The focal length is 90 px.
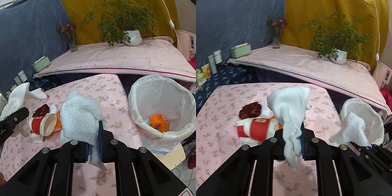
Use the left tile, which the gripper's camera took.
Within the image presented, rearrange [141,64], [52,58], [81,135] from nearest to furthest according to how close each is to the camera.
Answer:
1. [81,135]
2. [141,64]
3. [52,58]

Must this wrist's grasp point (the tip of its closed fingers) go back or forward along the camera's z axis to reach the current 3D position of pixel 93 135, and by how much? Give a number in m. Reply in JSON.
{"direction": "back", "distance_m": 0.030}

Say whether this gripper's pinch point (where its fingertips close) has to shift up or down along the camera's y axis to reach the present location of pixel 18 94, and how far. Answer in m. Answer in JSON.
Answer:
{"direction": "up", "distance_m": 0.048}

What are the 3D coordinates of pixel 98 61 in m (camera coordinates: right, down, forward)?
(0.002, -0.202, 0.492)

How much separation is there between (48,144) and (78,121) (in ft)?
0.750

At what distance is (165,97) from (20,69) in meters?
1.256

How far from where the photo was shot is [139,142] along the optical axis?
0.615 feet

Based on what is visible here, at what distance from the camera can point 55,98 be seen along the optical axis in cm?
42.1

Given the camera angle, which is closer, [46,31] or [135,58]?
[135,58]

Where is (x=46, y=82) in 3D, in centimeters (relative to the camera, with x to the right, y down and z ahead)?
(-46.4, -13.9, 74.0)

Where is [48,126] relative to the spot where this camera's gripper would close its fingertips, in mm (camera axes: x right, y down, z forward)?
(-141, 42, 107)

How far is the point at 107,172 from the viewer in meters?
0.155

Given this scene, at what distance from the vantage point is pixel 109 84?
1.258 ft

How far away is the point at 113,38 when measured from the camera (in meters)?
0.602

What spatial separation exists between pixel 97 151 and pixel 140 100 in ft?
1.046

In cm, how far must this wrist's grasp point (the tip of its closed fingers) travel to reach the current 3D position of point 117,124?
13.0

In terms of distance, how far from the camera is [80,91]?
40.3cm

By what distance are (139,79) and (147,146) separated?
23.0 centimetres

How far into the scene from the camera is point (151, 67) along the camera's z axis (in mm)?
343

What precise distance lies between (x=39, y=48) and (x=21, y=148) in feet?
3.540

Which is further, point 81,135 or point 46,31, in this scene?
point 46,31

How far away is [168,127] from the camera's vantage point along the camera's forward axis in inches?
13.64

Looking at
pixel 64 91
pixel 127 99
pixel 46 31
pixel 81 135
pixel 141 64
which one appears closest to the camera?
pixel 81 135

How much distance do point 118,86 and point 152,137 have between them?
0.758 ft

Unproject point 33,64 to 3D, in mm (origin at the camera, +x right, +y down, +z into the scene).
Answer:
(-654, -347, 753)

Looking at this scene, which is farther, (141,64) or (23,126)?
(141,64)

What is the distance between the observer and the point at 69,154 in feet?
0.194
